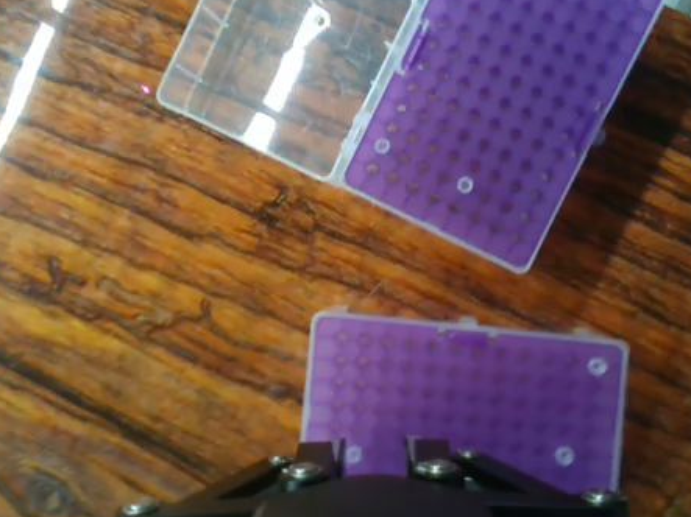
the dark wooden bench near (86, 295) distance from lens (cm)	33.0
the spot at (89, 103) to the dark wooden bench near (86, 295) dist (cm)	8.7
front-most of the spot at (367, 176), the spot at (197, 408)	spot at (367, 176)
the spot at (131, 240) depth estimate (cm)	32.7
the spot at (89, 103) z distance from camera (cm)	32.7
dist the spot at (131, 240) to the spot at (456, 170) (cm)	15.3
